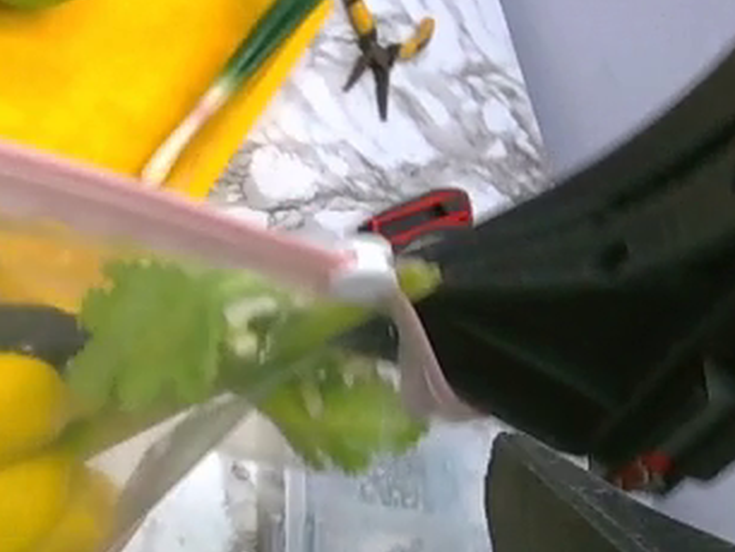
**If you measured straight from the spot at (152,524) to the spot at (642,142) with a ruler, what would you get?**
The spot at (152,524) and the spot at (642,142) are 375 millimetres apart.

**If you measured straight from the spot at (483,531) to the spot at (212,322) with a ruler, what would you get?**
The actual distance between the spot at (483,531) and the spot at (212,322) is close to 524 millimetres.

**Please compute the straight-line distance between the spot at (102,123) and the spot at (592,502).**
The spot at (102,123) and the spot at (592,502) are 519 millimetres apart.

